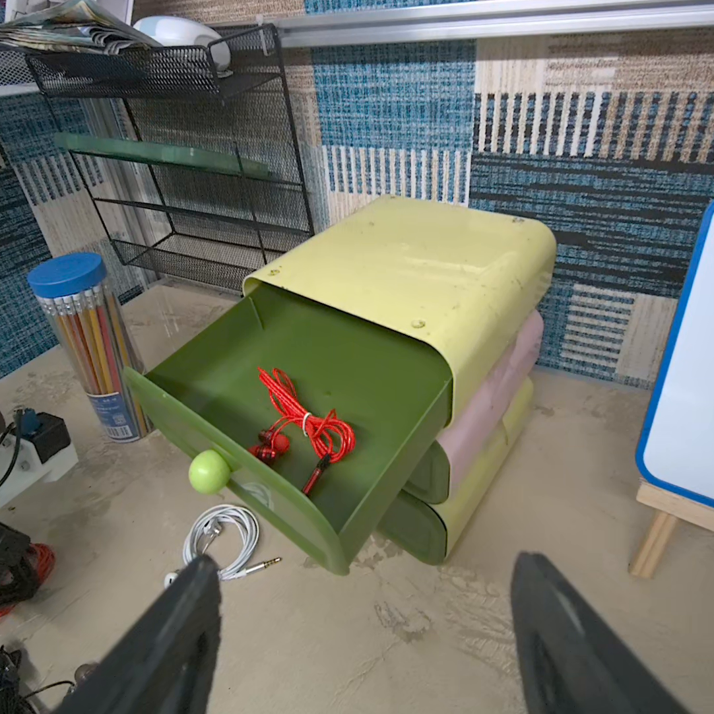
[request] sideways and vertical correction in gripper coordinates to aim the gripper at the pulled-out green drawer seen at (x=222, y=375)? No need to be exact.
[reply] Shift 13 cm left and 11 cm down.
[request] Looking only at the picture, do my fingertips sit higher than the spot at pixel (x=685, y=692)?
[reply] Yes.
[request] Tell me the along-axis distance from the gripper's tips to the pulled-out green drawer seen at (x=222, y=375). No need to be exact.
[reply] Around 26 cm forward.
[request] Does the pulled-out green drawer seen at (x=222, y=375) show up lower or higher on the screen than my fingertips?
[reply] The pulled-out green drawer seen at (x=222, y=375) is higher in the image.
